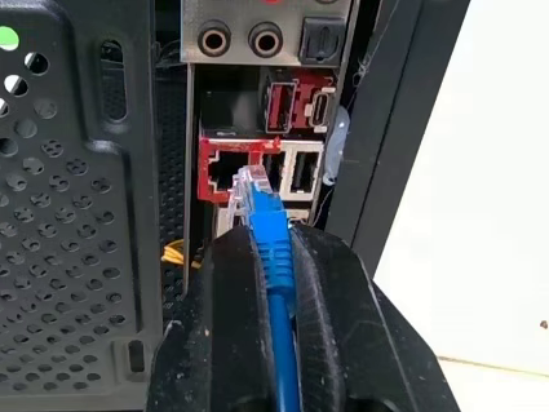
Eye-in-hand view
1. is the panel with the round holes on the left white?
no, it's black
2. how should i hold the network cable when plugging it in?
by the plug, clip lined up with the slot
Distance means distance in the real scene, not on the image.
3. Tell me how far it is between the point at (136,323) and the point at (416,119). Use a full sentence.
The estimated distance from the point at (416,119) to the point at (136,323) is 0.105 m.
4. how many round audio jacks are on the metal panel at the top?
there are two round audio jacks.
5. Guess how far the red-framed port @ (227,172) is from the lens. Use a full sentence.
In this image, the depth of the red-framed port @ (227,172) is roughly 0.133 m.
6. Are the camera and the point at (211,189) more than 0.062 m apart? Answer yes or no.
Yes
